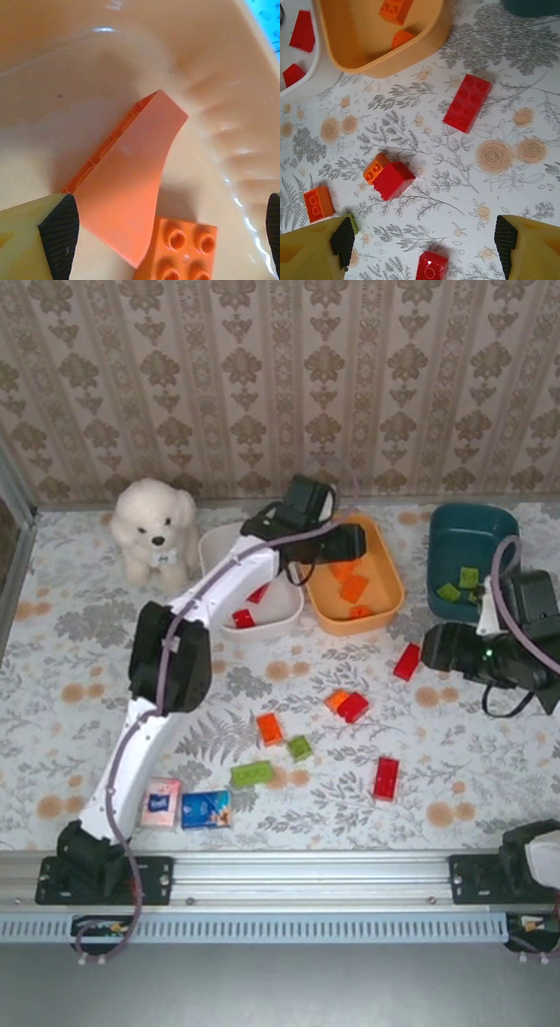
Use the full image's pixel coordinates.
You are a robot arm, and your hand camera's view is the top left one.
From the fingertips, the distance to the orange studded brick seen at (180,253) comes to 0.06 metres.
